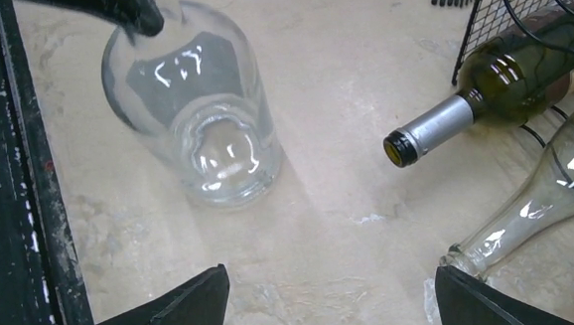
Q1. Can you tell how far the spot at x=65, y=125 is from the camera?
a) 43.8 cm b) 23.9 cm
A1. a

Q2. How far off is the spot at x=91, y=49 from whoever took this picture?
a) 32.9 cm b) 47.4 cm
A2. b

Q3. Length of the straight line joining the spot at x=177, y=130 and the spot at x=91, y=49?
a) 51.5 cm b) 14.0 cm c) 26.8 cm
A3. c

